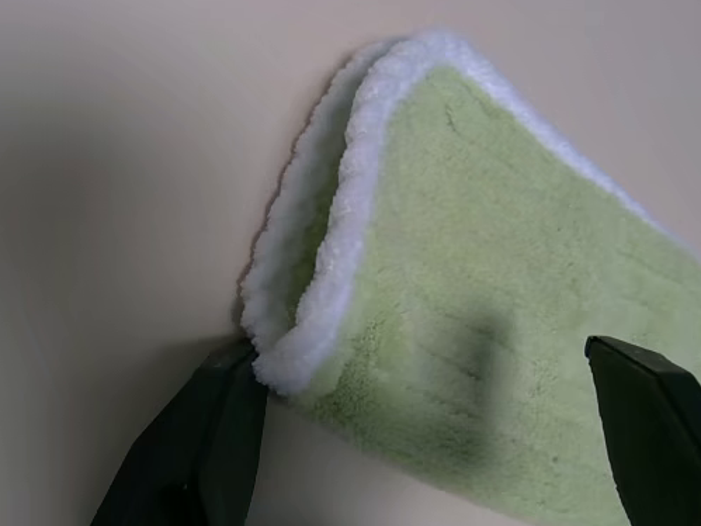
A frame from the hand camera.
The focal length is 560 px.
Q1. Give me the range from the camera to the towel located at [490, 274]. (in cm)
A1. 15.6 cm

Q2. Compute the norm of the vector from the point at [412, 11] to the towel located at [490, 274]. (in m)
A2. 0.077 m

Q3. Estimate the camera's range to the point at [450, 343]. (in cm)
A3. 14.5 cm

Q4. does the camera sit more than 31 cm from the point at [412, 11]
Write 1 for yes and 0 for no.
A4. 0

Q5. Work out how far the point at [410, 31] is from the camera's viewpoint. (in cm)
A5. 15.7 cm

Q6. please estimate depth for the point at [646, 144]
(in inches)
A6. 8.5 in

